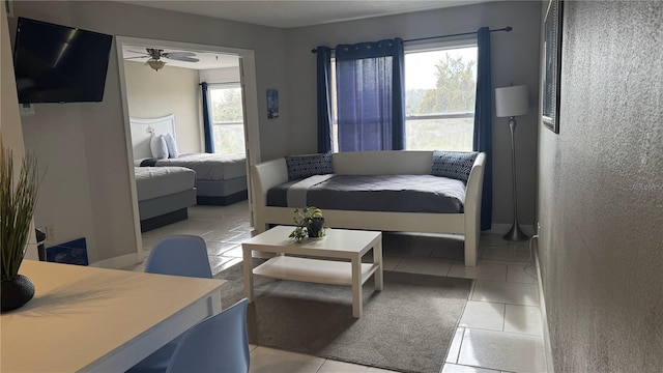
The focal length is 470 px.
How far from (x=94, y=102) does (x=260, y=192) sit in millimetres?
1695

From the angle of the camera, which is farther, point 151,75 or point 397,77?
point 151,75

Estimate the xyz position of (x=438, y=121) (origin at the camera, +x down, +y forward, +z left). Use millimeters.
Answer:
(-735, 5293, -1217)

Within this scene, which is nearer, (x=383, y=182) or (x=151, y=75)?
(x=383, y=182)

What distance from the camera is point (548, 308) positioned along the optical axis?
2.41 meters

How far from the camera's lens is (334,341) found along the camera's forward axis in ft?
8.95

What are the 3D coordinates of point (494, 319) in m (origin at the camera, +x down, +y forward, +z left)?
(0.83, 2.92, -1.02)

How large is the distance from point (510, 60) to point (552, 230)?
3.04 meters

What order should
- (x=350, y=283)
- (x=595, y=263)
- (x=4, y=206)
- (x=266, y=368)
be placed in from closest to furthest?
(x=595, y=263) → (x=4, y=206) → (x=266, y=368) → (x=350, y=283)

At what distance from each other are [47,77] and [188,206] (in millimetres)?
2962

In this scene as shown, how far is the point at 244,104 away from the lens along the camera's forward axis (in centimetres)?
553

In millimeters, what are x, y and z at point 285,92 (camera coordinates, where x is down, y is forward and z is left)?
(-1196, 5949, 588)

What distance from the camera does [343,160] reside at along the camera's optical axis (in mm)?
5523

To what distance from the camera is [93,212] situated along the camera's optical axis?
4.12 metres

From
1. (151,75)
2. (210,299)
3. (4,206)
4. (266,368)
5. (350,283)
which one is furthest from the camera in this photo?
(151,75)

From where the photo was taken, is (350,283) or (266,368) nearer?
(266,368)

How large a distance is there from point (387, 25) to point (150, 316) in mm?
4641

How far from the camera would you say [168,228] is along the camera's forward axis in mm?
5797

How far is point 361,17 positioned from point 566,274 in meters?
4.32

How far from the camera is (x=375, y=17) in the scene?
5.31 m

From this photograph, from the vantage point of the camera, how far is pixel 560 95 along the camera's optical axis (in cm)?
190

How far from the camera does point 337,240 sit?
10.9ft

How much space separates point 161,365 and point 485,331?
75.2 inches
